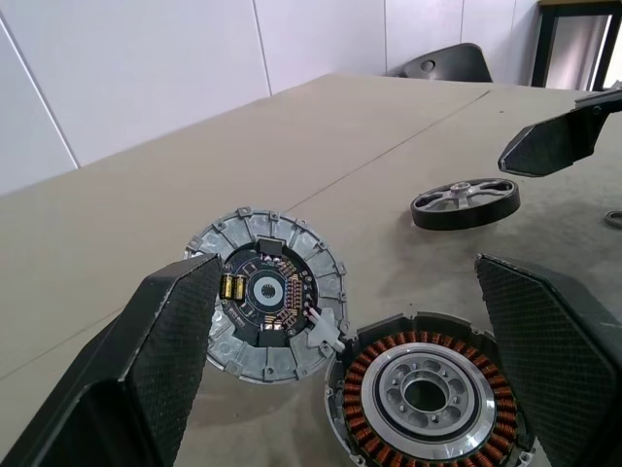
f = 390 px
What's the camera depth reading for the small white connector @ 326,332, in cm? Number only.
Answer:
13.4
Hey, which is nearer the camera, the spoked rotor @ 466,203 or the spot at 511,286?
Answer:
spot at 511,286
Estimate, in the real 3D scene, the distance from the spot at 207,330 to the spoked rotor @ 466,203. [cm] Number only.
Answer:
19.2
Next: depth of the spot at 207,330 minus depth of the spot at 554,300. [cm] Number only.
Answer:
2.7
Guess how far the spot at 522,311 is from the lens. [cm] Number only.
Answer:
7.8
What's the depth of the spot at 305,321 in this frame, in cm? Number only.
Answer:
13.6
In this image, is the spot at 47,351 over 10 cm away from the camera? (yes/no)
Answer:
Yes
